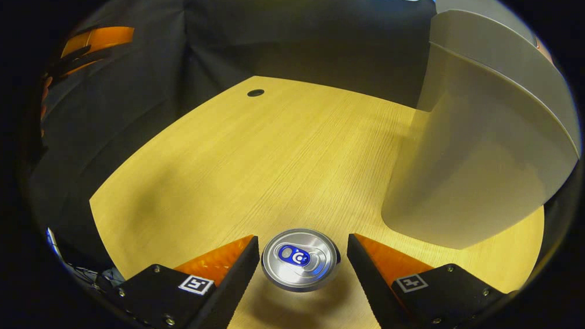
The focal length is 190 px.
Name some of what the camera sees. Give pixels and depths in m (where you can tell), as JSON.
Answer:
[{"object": "grey garbage bin", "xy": [474, 172]}, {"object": "wooden desktop", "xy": [278, 155], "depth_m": 0.336}, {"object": "pop can", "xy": [299, 260], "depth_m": 0.111}]

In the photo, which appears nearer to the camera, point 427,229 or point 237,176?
point 427,229

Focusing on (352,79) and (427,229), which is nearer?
(427,229)

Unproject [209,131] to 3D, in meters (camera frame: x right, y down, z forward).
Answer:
(-0.203, -0.091, 0.414)

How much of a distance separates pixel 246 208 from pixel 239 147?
0.153 meters

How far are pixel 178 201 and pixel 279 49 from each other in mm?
545

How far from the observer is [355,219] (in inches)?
9.35

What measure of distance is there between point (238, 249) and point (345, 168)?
0.766 feet

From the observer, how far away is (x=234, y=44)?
516 millimetres

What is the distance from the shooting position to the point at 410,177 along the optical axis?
15.3 cm

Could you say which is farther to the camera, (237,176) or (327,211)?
(237,176)

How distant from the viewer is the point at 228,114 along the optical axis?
45.7 centimetres

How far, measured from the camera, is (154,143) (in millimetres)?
416

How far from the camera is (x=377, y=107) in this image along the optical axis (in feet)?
1.374

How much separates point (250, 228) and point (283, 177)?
108 mm

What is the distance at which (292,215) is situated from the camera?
0.252m

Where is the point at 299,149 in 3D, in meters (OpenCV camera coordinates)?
(0.012, -0.031, 0.340)

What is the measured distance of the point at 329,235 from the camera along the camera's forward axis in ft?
0.741
